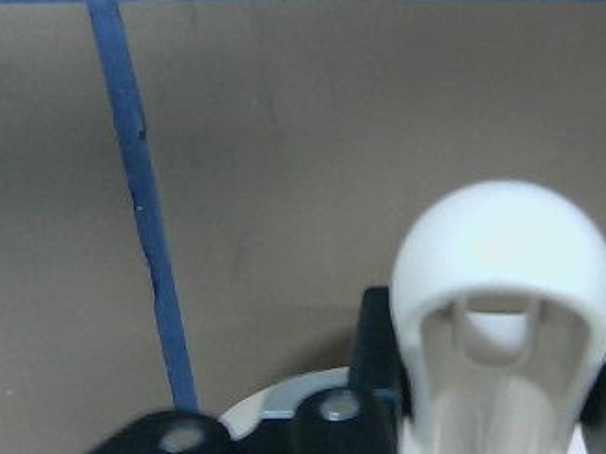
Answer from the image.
Identify the one closer to the camera: the surface at (69, 400) or the surface at (469, 361). Reply in plain English.

The surface at (469, 361) sits closer.

Guess how far the surface at (95, 274) is from the lens. Reply in plain English.

Its depth is about 321 mm.

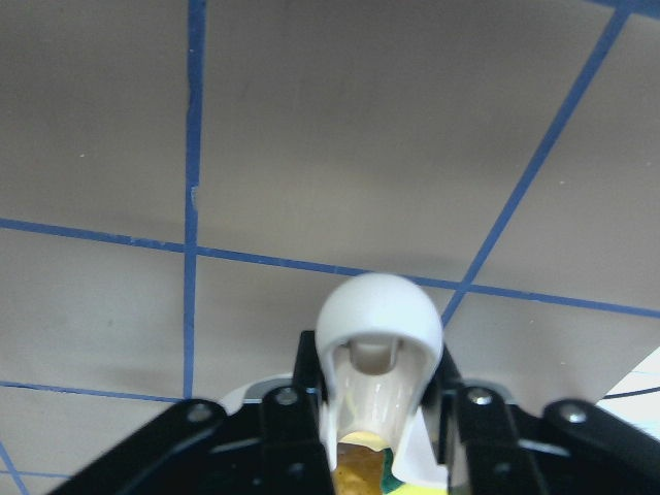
Identify the one closer to the camera: the surface at (596, 325) or the surface at (551, 440). Reply in plain English.

The surface at (551, 440) sits closer.

Guess how far the surface at (249, 283) is from the lens. Reply in plain English.

Its depth is about 401 mm.

